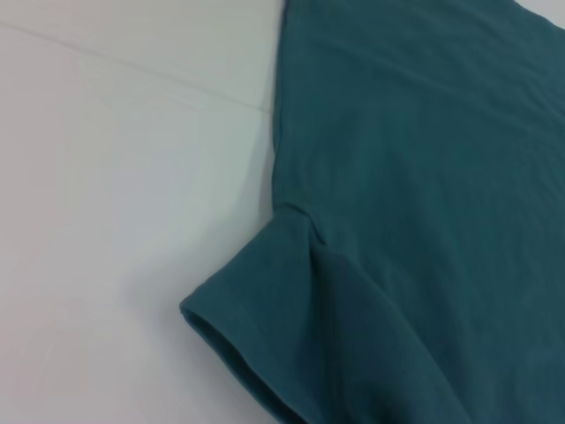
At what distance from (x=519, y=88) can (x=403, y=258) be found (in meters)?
0.272

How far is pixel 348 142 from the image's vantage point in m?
0.328

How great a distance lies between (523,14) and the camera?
0.586 m

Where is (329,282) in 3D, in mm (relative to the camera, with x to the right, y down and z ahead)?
(24, 31, 247)

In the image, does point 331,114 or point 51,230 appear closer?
point 51,230

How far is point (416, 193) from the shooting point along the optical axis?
326 mm

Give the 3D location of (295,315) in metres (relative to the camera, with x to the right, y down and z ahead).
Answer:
(0.008, 0.044, 0.236)

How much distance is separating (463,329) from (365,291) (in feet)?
0.227

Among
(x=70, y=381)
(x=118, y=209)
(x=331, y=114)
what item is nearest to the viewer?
(x=70, y=381)

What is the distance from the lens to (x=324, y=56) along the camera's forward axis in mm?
373

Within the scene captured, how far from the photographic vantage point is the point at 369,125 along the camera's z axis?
348mm

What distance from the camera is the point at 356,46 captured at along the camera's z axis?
0.398 m

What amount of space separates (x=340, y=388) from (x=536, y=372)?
12.5 centimetres

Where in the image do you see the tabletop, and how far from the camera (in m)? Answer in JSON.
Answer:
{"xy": [115, 177], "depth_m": 0.245}

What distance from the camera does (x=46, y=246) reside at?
0.212 m

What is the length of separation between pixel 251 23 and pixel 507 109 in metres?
0.225

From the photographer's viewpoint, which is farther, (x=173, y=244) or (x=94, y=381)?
(x=173, y=244)

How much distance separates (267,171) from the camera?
0.288 m
